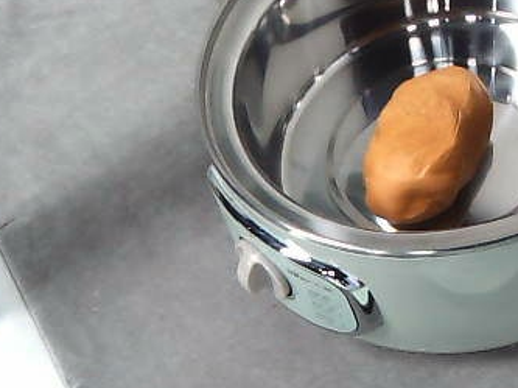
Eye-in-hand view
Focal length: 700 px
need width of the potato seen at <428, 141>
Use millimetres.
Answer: roughly 60 mm
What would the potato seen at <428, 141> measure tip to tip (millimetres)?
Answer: roughly 89 mm
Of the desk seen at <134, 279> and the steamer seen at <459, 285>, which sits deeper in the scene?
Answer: the desk
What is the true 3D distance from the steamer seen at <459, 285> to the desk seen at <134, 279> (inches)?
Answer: roughly 10.0 in
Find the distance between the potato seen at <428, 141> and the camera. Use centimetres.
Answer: roughly 35.6 cm
